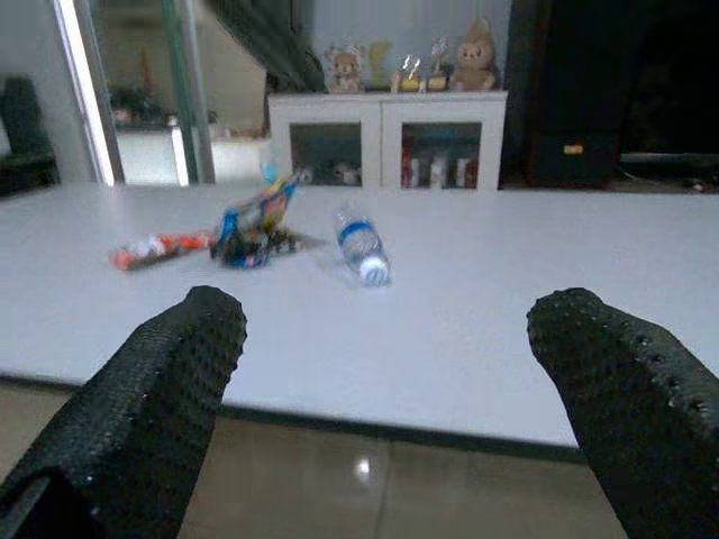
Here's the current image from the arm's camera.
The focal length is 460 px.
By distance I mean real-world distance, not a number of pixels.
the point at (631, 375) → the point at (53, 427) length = 8.4 cm
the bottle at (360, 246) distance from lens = 53.7 cm
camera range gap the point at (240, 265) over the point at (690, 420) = 46.9 cm
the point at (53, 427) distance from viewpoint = 6.0 cm
